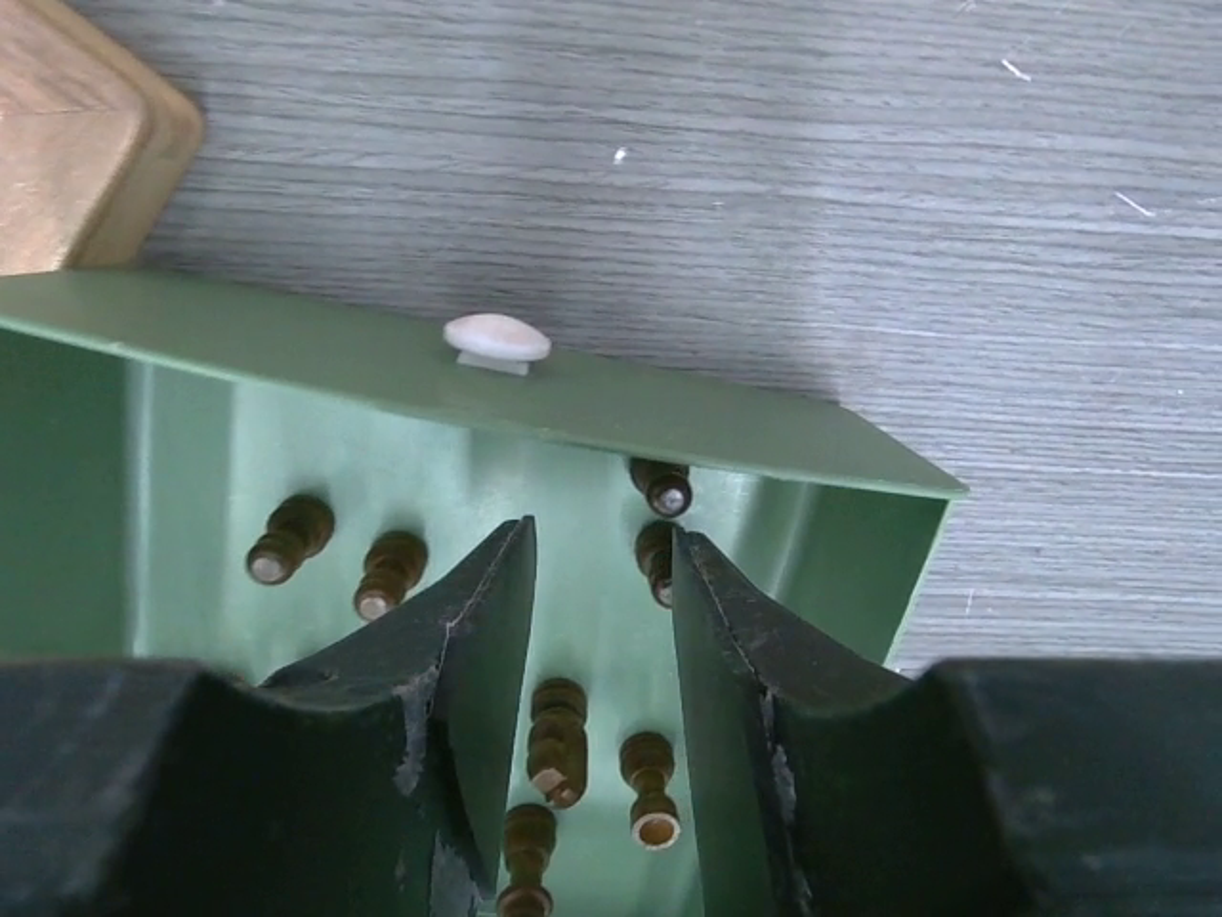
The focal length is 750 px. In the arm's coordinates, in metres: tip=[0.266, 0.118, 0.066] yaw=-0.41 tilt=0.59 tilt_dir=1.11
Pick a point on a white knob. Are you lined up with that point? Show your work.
White knob: at (489, 342)
Going straight down, the gripper lands at: (596, 470)
Gap right in the picture ≈ -0.020 m
Gap up in the picture ≈ 0.039 m
Picture right, in the arm's axes = (cos(yaw), sin(yaw)) = (cos(-0.41), sin(-0.41)) = (0.917, -0.399)
Picture up, in the arm's axes = (-sin(yaw), cos(yaw)) = (0.399, 0.917)
Move = gap right × picture right + gap up × picture up = -0.020 × (0.917, -0.399) + 0.039 × (0.399, 0.917) = (-0.003, 0.044) m
New position = tip + move = (0.266, 0.118) + (-0.003, 0.044) = (0.263, 0.162) m
Length of the move = √((-0.003)² + 0.044²) = 0.044 m
Lined up (within 0.02 m)? 0.044 ≥ 0.02, so no
